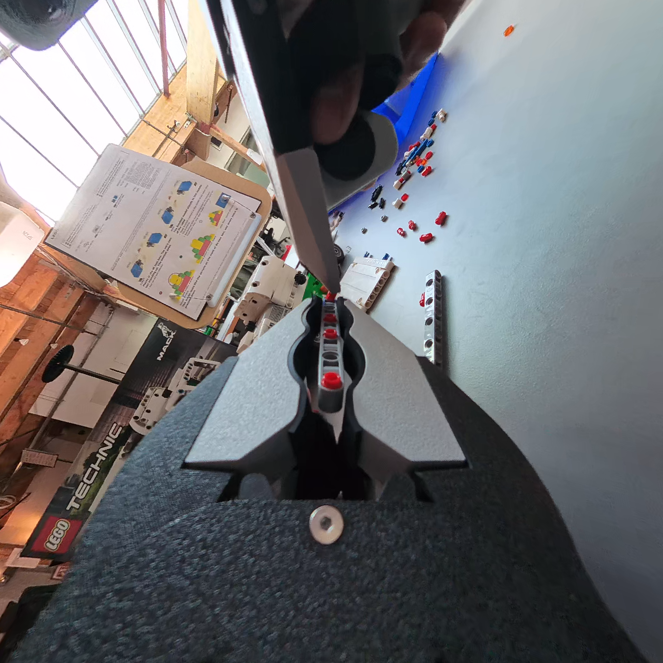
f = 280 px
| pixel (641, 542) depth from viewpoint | 7.5 centimetres |
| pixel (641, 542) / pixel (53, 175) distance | 744.7 centimetres |
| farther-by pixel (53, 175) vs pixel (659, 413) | 479.3 centimetres |
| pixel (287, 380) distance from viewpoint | 8.6 centimetres |
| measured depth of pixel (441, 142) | 28.8 centimetres |
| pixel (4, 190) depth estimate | 259.2 centimetres |
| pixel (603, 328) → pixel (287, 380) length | 11.7 centimetres |
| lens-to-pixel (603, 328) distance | 10.3 centimetres |
